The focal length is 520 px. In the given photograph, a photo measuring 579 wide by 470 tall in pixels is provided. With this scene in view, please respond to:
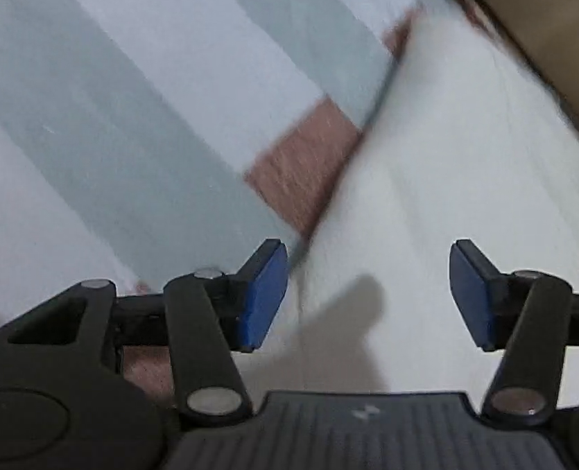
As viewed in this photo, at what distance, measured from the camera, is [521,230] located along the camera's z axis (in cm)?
28.2

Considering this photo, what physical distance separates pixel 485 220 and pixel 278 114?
0.127 m

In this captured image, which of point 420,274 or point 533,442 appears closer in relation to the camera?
point 533,442

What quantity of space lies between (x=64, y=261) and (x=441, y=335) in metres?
0.165

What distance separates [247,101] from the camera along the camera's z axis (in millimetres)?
227

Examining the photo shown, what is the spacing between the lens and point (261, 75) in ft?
0.772

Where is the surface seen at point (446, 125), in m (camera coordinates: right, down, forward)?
(0.086, -0.060, 0.272)

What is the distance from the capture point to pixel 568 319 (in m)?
0.082

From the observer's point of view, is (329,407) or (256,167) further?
(256,167)

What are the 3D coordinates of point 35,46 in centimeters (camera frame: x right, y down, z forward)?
(-10.6, -7.0, 18.3)

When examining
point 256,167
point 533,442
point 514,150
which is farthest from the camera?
point 514,150

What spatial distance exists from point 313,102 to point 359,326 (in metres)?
0.108

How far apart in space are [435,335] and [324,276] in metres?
0.063

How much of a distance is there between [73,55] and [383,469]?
0.639ft

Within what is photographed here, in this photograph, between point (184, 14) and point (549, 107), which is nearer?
point (184, 14)

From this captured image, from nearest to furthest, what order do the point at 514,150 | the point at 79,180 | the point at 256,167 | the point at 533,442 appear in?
the point at 533,442 < the point at 79,180 < the point at 256,167 < the point at 514,150

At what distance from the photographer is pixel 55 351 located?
75 mm

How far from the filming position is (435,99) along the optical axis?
274 millimetres

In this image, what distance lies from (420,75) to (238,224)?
0.469 ft

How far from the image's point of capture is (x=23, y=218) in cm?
16.8

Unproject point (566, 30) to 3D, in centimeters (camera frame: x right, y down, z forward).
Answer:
(21.2, -15.2, 33.5)

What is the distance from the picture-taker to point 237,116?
0.730ft

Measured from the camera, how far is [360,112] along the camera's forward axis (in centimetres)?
25.8
